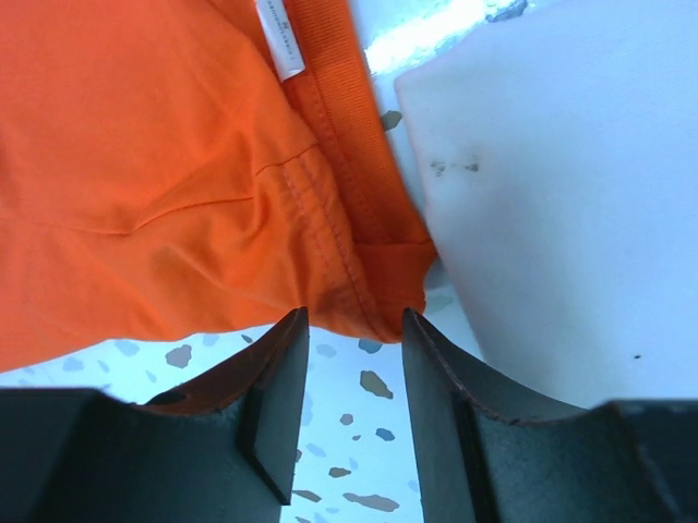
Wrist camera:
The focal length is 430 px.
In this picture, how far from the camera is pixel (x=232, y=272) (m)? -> Pixel (x=232, y=272) sits about 0.165 m away.
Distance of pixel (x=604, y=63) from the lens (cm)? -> 9.2 cm.
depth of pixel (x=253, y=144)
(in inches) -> Depth: 5.9 in.
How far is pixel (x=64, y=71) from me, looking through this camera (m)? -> It's about 0.172 m away.
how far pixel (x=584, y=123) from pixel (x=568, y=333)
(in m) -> Roughly 0.053 m in a straight line.
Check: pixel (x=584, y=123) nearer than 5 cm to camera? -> no
